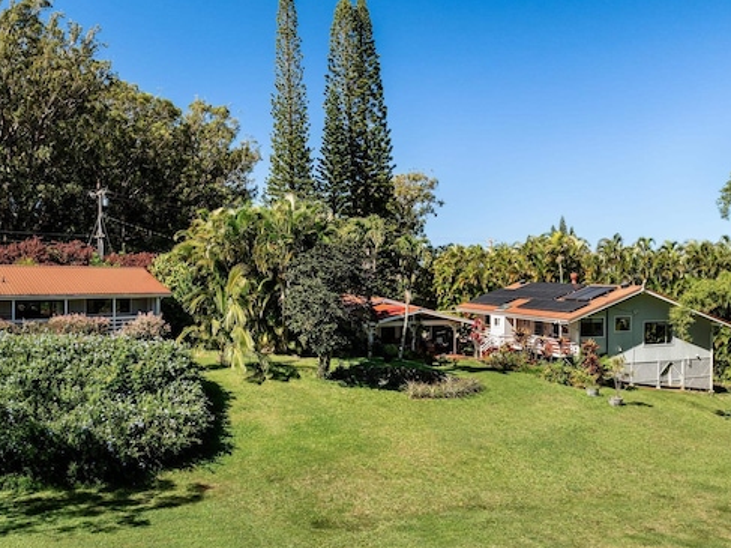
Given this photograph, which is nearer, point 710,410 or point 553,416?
point 553,416

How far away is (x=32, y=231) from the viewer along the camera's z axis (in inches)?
1627

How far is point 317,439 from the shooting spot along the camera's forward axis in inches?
649

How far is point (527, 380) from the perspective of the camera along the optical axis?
23980mm

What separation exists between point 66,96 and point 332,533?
39.6 m

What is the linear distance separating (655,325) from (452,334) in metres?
9.81

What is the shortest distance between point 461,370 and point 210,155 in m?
33.5

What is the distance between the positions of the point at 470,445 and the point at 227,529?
8149 millimetres

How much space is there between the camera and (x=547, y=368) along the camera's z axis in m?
24.7

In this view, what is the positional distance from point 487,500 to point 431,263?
25.9 meters

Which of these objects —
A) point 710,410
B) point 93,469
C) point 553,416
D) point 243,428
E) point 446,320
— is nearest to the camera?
point 93,469

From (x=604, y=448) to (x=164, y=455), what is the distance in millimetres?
12437

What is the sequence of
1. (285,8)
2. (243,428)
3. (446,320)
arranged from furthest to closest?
(285,8), (446,320), (243,428)

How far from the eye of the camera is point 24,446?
1269 centimetres

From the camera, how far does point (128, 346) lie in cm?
1697

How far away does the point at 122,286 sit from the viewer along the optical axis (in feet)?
90.6

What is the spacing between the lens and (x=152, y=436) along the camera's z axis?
1385 centimetres

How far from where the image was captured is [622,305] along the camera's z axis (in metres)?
27.0

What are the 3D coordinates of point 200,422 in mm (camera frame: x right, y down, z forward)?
(-4324, 3889, 15040)

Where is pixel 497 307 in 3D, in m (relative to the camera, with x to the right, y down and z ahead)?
(6.90, 1.74, 31.03)

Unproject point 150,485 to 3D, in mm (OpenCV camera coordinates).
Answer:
(-4968, 4898, 13226)

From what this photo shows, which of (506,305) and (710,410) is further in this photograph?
(506,305)

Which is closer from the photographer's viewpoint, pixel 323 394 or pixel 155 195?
pixel 323 394
